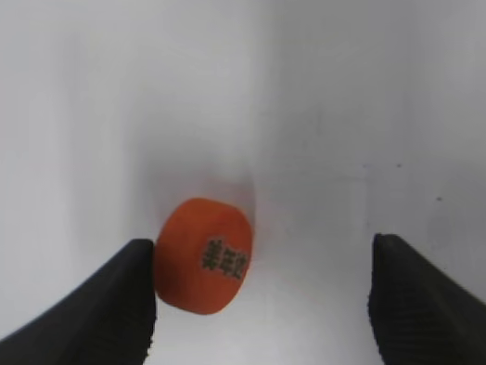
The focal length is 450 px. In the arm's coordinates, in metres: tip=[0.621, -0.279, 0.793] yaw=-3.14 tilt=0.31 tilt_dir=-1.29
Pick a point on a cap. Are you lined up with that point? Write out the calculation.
Cap: at (203, 255)
Spot straight below the gripper: (267, 257)
Gap right in the image: about -0.014 m
Gap up in the image: about 0.008 m
Image right, in the arm's axes = (cos(yaw), sin(yaw)) = (cos(-3.14), sin(-3.14)) = (-1.000, -0.002)
Image up, in the arm's axes = (-sin(yaw), cos(yaw)) = (0.002, -1.000)
Move = gap right * image right + gap up * image up = -0.014 * (-1.000, -0.002) + 0.008 * (0.002, -1.000) = (0.014, -0.008) m
Goal = tip + move = (0.621, -0.279) + (0.014, -0.008) = (0.635, -0.287) m
Length of the move = sqrt(0.014^2 + (-0.008)^2) = 0.016 m
Lined up (within 0.02 m)? 0.016 < 0.02, so yes
